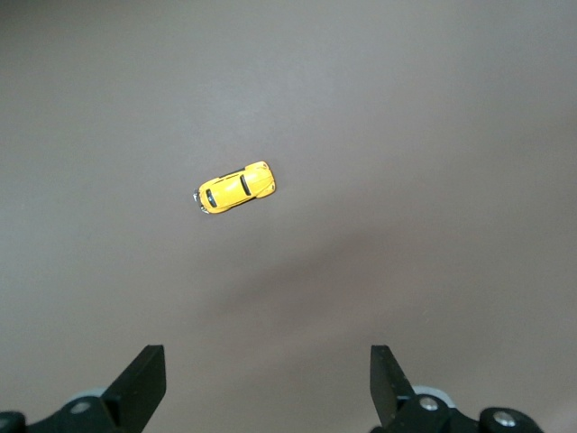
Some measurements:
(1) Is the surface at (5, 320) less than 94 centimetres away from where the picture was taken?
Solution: Yep
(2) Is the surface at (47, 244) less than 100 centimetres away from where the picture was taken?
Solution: Yep
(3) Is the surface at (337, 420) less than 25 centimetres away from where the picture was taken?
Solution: Nope
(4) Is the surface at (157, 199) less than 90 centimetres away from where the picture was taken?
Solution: Yep
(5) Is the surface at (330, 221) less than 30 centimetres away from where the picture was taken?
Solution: Nope
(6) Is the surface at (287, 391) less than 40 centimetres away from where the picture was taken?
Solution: Nope
